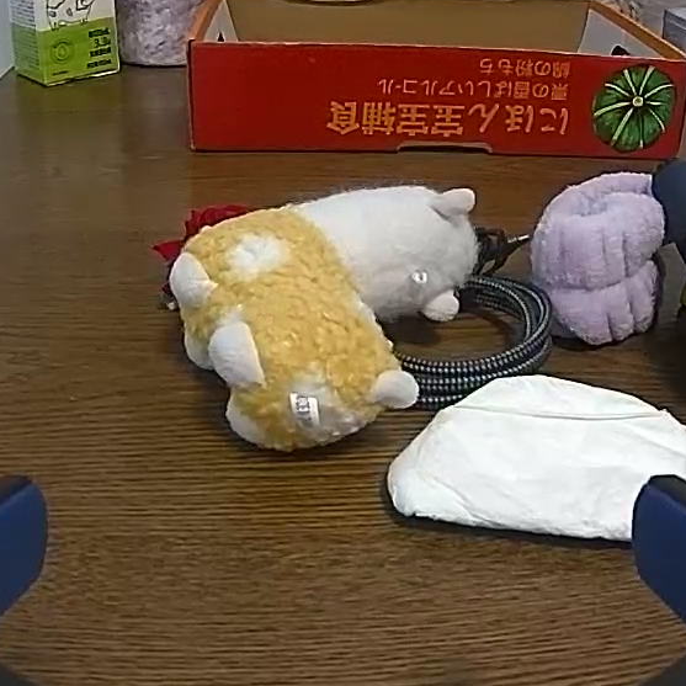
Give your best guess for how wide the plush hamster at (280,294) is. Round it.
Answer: 10cm
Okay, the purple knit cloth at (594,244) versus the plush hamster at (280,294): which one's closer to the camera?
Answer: The plush hamster
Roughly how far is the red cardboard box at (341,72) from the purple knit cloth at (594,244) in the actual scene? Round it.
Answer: 25cm
